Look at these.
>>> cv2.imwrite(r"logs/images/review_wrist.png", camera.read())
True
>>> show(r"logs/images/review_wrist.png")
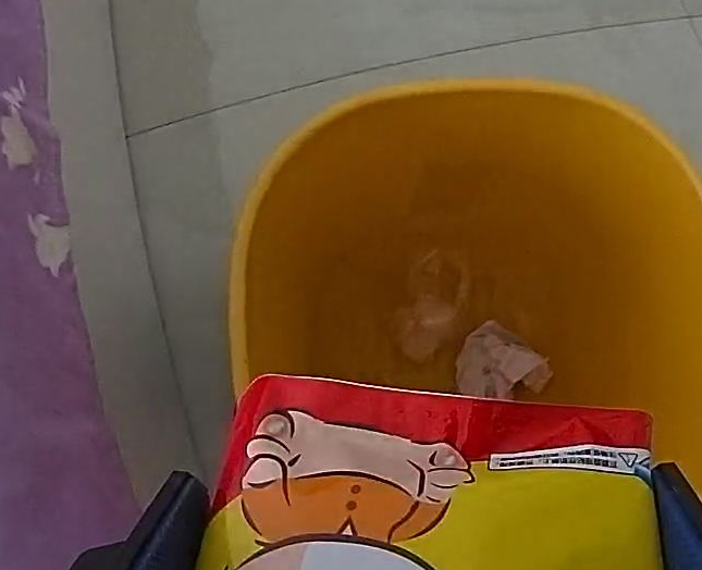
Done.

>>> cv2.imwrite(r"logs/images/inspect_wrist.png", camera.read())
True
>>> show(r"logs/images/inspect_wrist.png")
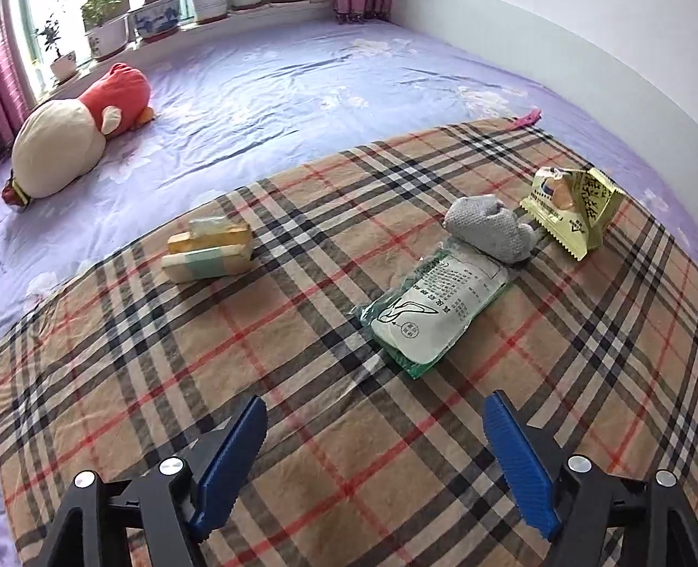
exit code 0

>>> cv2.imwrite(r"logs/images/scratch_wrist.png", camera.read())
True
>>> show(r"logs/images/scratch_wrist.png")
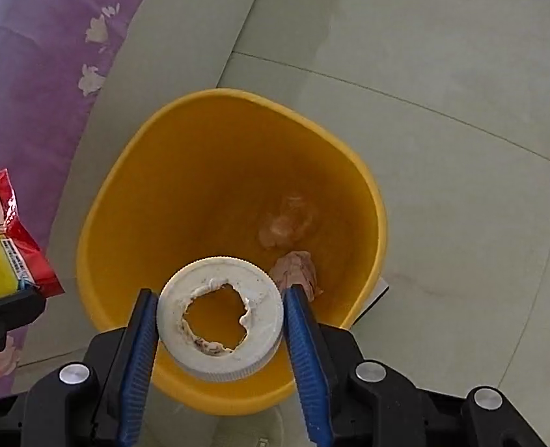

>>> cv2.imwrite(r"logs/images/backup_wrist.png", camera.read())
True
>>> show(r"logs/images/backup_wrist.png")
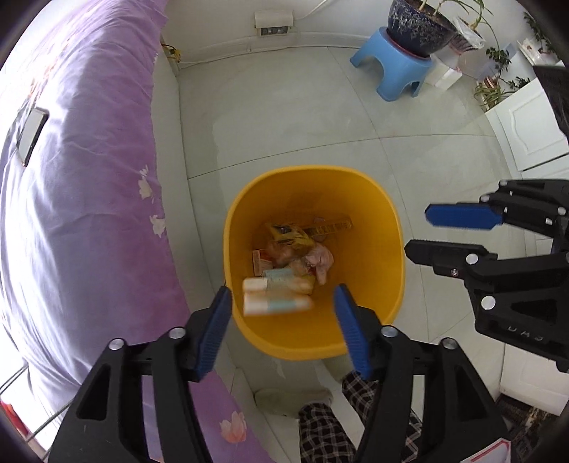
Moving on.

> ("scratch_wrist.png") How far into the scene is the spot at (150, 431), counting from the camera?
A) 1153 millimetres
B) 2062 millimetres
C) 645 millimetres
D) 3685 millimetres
C)
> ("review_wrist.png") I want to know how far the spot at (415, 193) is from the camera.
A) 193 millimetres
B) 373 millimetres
B)
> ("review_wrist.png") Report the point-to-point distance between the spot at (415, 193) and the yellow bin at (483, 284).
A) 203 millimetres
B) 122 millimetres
B)
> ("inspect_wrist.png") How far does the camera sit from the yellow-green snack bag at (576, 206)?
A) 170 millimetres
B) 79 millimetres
A)
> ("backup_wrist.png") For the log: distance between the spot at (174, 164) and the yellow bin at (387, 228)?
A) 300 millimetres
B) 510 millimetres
B)
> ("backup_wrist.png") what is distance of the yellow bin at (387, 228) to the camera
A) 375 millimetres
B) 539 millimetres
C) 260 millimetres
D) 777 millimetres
C)
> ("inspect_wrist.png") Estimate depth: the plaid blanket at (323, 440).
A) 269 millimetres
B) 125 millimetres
B)
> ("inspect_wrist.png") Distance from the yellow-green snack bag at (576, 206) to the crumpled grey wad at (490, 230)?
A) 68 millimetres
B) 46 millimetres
A)
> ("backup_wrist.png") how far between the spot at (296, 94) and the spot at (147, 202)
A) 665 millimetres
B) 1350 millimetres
A)
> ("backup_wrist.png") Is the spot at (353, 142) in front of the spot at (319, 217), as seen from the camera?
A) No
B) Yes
A)
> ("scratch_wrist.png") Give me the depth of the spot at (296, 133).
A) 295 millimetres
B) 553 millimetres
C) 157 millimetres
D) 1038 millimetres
A)
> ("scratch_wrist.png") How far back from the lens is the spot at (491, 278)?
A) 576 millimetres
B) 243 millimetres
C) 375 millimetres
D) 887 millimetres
A)
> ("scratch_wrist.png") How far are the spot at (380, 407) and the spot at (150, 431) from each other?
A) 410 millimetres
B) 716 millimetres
B)
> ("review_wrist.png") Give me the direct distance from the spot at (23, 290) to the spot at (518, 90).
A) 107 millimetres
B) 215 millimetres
B)
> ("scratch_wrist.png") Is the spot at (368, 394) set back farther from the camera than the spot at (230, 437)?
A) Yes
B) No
B)
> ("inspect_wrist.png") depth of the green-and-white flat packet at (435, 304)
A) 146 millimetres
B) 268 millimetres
A)
